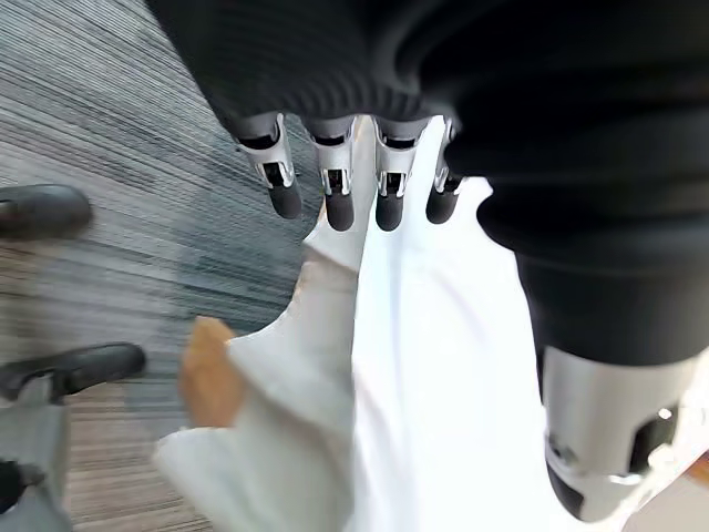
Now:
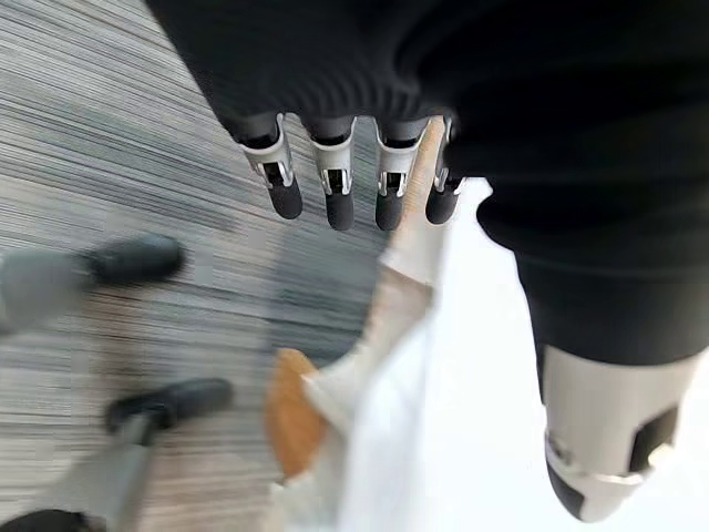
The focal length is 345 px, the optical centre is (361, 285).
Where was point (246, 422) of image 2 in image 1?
[158, 388]
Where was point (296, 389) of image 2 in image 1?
[216, 356]
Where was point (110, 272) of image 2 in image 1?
[6, 223]
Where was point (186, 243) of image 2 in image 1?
[95, 198]
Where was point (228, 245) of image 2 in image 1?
[145, 205]
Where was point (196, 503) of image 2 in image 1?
[100, 468]
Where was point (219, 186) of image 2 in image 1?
[137, 141]
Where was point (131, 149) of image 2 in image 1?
[33, 87]
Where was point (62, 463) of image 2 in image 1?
out of view
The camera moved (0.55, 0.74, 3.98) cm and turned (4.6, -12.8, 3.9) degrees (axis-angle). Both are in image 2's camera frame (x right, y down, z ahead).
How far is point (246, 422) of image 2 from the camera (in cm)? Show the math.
In image 1: (158, 388)
Lens distortion: small
Corrected for the turn = (158, 388) rotated by (-4.6, 12.8, -3.9) degrees = (255, 418)
Parallax in x = 255 - 246 = 9 px, too small to triangulate
Depth ≈ 62.2 cm
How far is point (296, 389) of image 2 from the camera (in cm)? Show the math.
In image 1: (216, 356)
Lens distortion: small
Corrected for the turn = (216, 356) rotated by (-4.6, 12.8, -3.9) degrees = (304, 387)
Parallax in x = 304 - 296 = 8 px, too small to triangulate
Depth ≈ 52.9 cm
